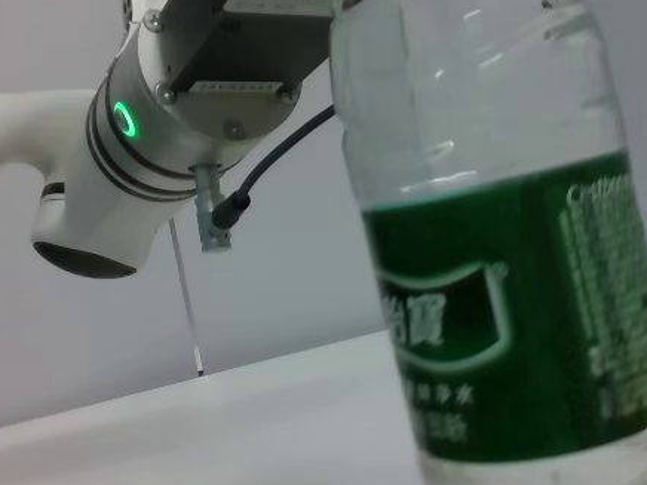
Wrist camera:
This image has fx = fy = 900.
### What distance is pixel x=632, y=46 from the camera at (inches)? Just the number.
30.2

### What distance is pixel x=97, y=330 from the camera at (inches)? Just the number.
31.8

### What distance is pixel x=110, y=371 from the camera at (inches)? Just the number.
32.1

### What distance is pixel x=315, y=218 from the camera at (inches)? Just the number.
32.8

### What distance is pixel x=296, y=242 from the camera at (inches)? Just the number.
32.8

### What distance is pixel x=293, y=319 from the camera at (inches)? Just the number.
33.2

